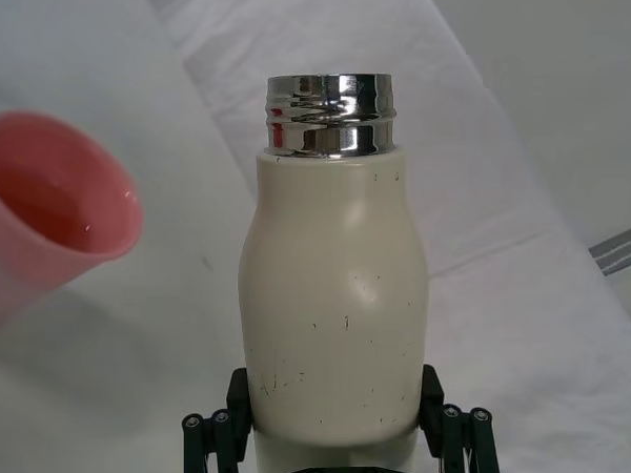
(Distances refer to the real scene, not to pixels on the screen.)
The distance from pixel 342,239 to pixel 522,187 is 17.2 in.
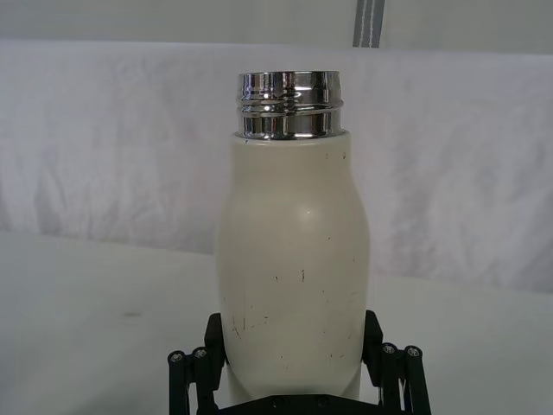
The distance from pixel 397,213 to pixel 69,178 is 22.2 in.
